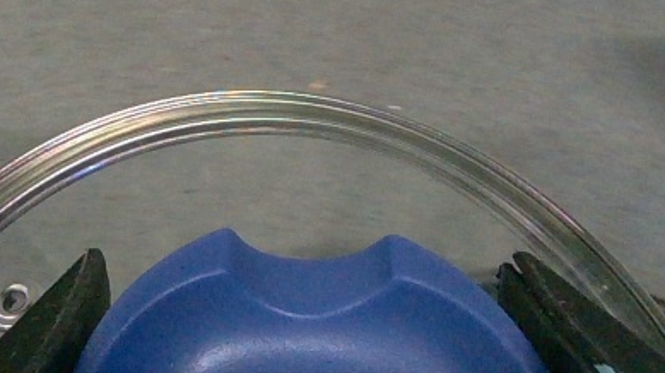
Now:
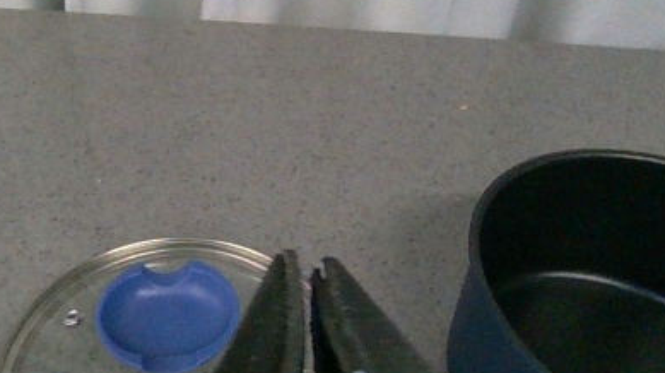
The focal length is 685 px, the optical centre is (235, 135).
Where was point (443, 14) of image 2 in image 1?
out of view
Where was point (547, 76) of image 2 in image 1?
[428, 18]
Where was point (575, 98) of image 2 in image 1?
[461, 54]
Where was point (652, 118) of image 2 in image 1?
[554, 81]
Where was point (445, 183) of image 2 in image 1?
[286, 227]
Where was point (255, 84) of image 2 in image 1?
[31, 64]
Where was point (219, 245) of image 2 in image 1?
out of view
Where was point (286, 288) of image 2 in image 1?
on the gripper
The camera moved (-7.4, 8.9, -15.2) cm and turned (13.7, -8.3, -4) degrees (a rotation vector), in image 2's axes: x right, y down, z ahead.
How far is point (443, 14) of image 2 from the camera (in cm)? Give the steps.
In image 1: out of view, so can't triangulate
Estimated depth: about 60.7 cm
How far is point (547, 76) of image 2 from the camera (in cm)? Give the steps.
In image 1: (428, 18)
Lens distortion: small
With the camera's turn undone = (428, 18) rotated by (-13.7, 8.3, 4) degrees = (541, 199)
Disparity in y = 199 - 76 = 123 px
Pixels from centre = 199 - 135 = 64 px
Depth = (focal length * move down - pixels from centre * move ahead) / disparity = (685 * 8.9 - 64 * (-15.2)) / 123 = (6096.5 - (-972.8)) / 123 = 7069.3 / 123 = 57.5 cm
